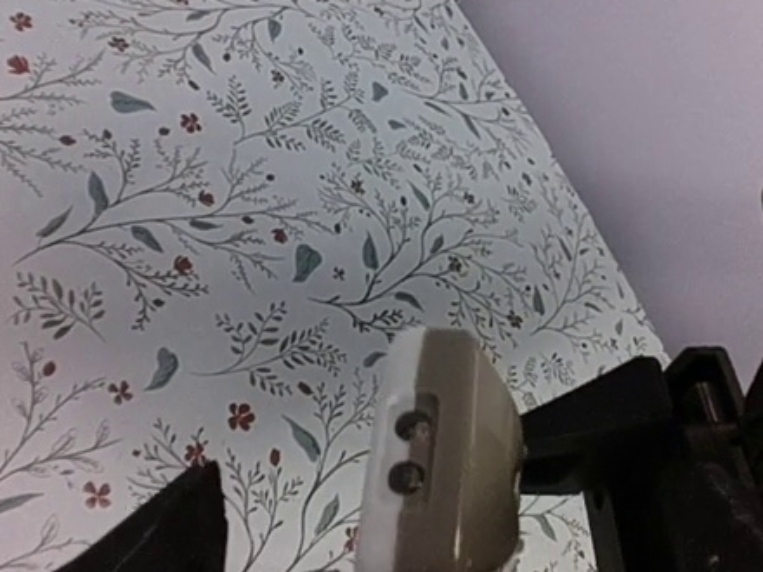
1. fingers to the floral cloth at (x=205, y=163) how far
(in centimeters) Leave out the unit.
33.1
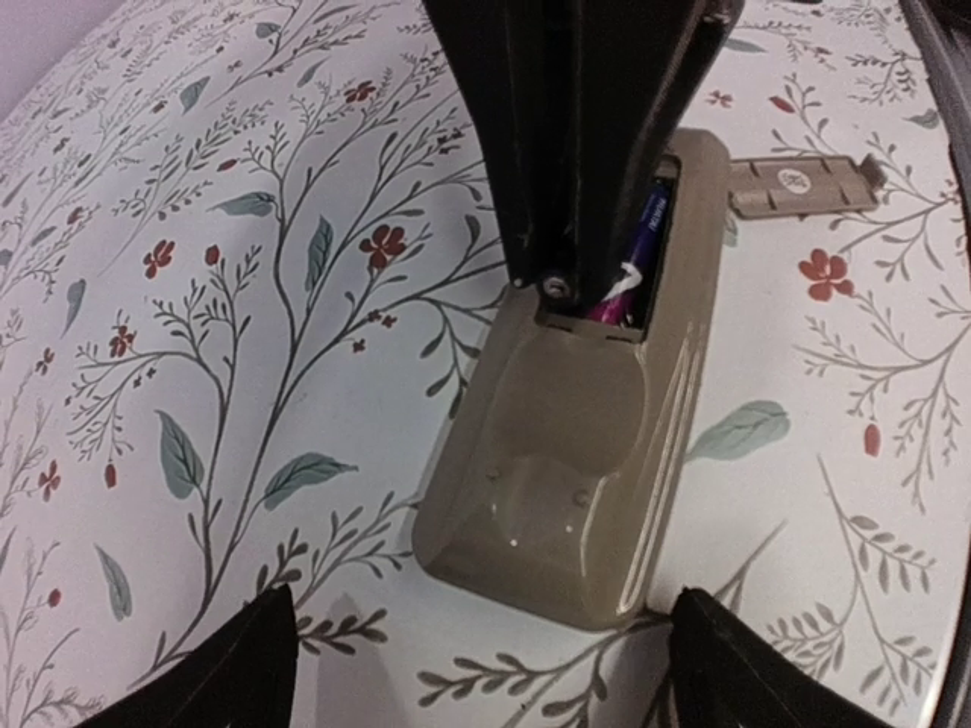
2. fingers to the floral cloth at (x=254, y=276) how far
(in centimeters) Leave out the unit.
12.4
